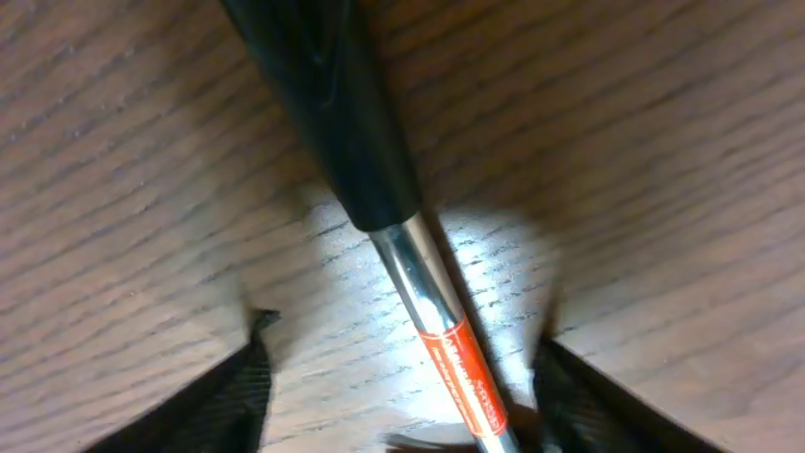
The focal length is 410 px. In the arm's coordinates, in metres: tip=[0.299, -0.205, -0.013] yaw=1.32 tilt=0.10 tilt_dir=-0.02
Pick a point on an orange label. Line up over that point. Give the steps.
Orange label: at (463, 376)
Going straight down, the gripper lands at: (397, 363)
Error right in the image ≈ 0.014 m
Error up in the image ≈ 0.007 m, after correcting for the viewing angle (in raw pixels, the point is below the landing spot)
Image right, in the arm's axes = (cos(yaw), sin(yaw)) = (cos(1.32), sin(1.32)) = (0.248, 0.969)
Image up, in the arm's axes = (-sin(yaw), cos(yaw)) = (-0.969, 0.248)
Move = error right * image right + error up * image up = 0.014 * (0.248, 0.969) + 0.007 * (-0.969, 0.248) = (-0.003, 0.015) m
New position = tip + move = (0.299, -0.205) + (-0.003, 0.015) = (0.296, -0.190) m
Distance to move = sqrt((-0.003)^2 + 0.015^2) = 0.015 m
Already lined up (within 0.02 m)? 0.015 < 0.02, so yes
